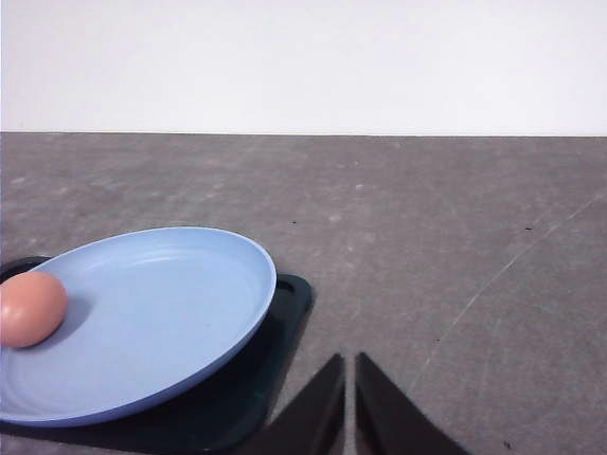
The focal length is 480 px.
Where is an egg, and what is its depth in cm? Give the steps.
Location: (31, 307)
Edge pixels: (34, 271), (34, 345)
Apparent span = 345 − 271 = 74 px
Physical span ≈ 5.1 cm
Distance = focal length × physical span ÷ apparent span = 480 × 5.1 ÷ 74 = 33.1 cm
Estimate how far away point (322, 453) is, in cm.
7.7
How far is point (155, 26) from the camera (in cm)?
66.8
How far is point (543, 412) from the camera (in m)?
0.27
